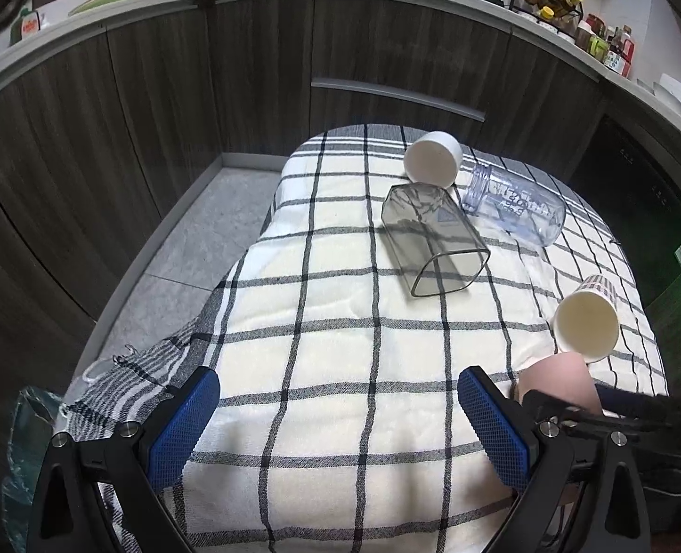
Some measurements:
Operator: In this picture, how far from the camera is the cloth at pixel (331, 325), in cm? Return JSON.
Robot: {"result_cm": 21.9}
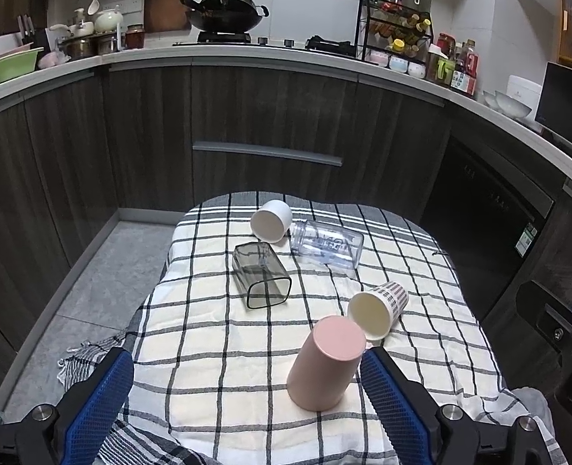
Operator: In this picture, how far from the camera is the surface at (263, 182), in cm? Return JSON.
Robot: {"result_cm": 123.5}
